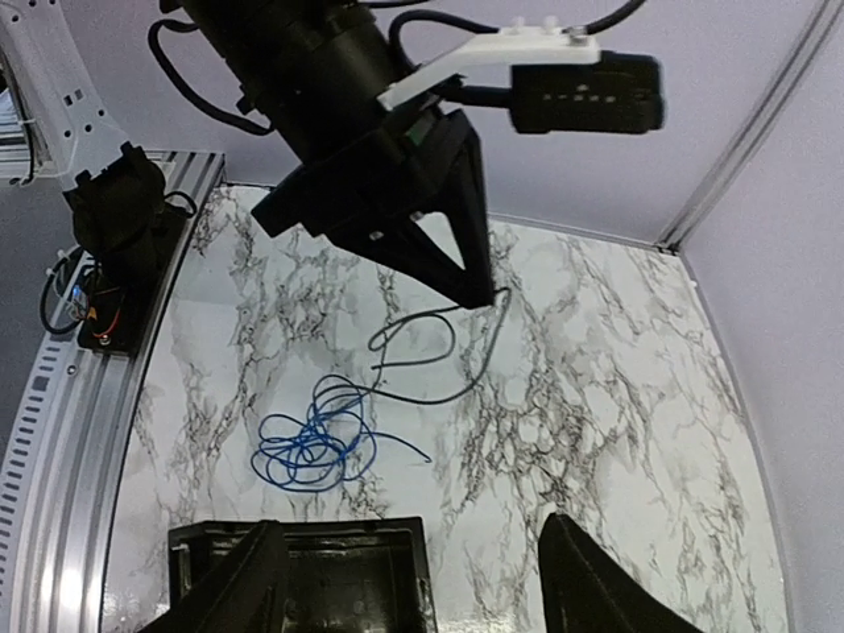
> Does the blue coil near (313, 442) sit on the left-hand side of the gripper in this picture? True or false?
true
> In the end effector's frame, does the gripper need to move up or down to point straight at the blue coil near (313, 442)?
down
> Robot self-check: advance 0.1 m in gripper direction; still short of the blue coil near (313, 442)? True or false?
true
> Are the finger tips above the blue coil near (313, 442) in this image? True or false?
false
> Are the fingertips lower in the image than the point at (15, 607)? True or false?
false
